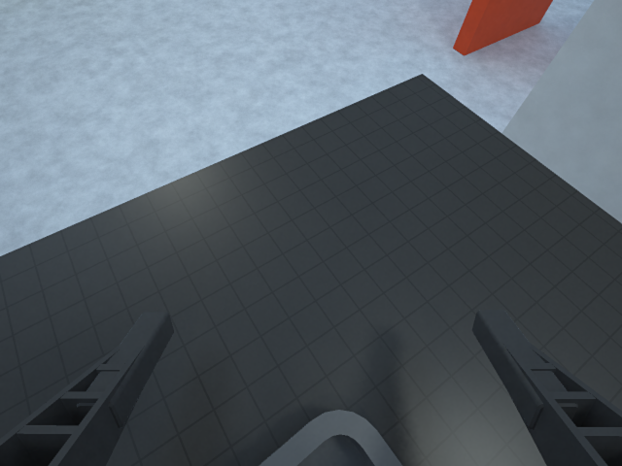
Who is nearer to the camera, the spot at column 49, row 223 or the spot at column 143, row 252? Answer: Closer: the spot at column 143, row 252
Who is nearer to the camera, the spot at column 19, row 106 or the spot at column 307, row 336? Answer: Closer: the spot at column 307, row 336
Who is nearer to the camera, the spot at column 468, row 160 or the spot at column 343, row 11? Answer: Closer: the spot at column 468, row 160
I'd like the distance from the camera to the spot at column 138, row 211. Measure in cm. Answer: Maybe 18.5 centimeters.
